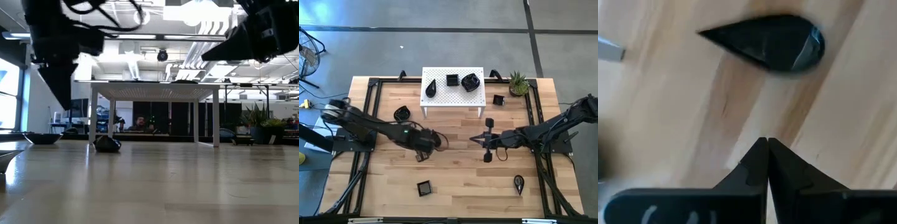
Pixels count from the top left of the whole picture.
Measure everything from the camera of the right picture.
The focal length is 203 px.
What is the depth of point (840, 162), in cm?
16.7
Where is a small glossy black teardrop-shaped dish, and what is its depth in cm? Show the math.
Location: (768, 42)
Endpoints: (715, 44), (824, 44)
Span in pixels = 824 - 715 = 109 px
Real span ~ 8.7 cm
Distance = focal length * real span / span in pixels = 203 * 8.7 / 109 = 16.2 cm
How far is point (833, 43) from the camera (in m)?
0.159
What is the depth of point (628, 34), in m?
0.195
